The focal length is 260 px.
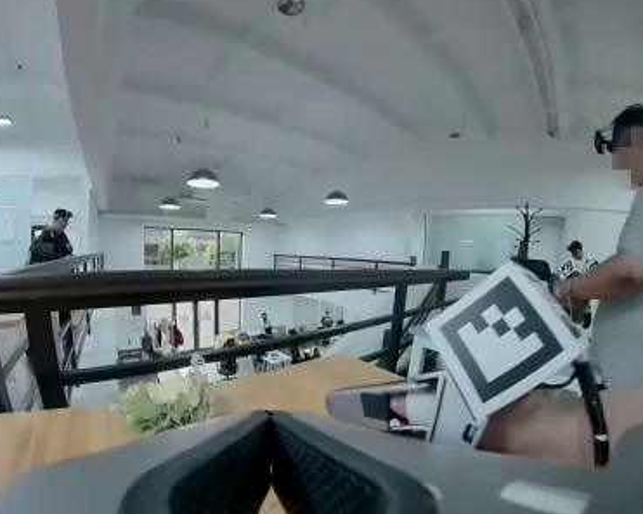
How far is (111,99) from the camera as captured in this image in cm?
300.8

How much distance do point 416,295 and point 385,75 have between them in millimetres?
3949

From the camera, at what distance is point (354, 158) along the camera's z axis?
20.808ft

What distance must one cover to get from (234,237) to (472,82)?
624.4 centimetres

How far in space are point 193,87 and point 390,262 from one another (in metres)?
5.62

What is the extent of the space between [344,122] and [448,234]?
3.56 meters

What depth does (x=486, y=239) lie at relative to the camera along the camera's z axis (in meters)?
5.79

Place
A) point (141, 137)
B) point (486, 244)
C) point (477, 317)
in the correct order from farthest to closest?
point (486, 244) → point (141, 137) → point (477, 317)

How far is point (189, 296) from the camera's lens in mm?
615

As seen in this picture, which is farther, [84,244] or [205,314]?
[205,314]

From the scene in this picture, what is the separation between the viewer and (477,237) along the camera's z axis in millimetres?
5881

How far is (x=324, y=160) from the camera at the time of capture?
638.1cm

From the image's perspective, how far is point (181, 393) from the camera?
14.82 inches

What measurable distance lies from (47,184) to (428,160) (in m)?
7.48

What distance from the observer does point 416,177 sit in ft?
19.08

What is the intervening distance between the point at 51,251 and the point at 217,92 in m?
3.33

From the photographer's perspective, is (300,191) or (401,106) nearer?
(401,106)

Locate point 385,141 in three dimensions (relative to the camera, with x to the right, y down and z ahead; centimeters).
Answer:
(140.4, -249.0, 549.9)

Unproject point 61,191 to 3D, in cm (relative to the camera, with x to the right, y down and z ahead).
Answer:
(-445.7, -133.6, 323.3)

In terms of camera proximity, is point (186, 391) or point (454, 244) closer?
point (186, 391)

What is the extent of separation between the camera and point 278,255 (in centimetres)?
755.9

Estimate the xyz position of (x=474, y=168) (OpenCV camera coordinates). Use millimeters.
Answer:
(3168, -1857, 5130)

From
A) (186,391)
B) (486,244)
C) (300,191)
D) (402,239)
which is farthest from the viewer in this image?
(300,191)
